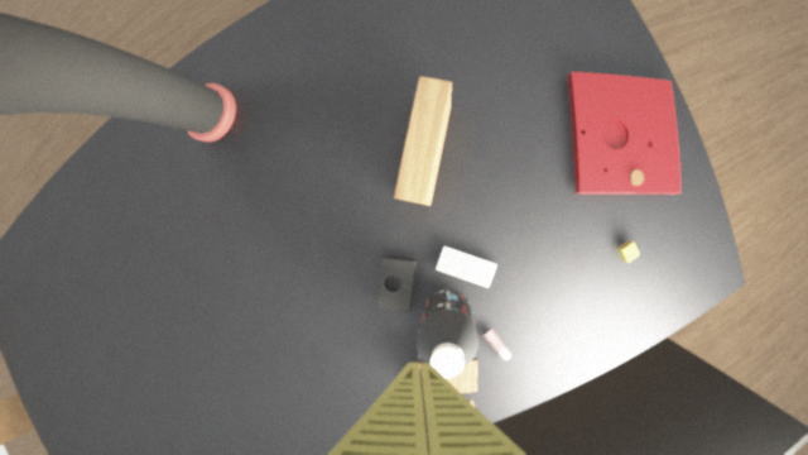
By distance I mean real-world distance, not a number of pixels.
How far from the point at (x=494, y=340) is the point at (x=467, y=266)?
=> approx. 10.9 cm
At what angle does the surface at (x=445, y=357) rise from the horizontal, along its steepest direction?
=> approx. 1 deg
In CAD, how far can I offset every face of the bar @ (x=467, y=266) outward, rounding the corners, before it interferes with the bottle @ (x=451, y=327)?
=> approx. 2.0 cm
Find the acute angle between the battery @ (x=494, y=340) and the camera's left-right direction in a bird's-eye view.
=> approx. 52 deg
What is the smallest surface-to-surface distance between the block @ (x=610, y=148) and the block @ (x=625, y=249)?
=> approx. 6.6 cm
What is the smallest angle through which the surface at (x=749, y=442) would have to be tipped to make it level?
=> approx. 90 deg
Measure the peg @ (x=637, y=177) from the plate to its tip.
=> approx. 0.6 cm
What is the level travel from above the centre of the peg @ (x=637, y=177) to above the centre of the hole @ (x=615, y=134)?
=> approx. 6.6 cm
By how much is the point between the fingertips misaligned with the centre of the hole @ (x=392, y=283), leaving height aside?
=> approx. 6.2 cm
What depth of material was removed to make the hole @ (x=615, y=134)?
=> approx. 0.7 cm
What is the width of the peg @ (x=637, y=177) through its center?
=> approx. 2.1 cm
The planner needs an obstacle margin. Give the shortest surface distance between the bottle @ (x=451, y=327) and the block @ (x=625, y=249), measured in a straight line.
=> approx. 22.1 cm
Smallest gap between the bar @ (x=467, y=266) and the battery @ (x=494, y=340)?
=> approx. 5.9 cm
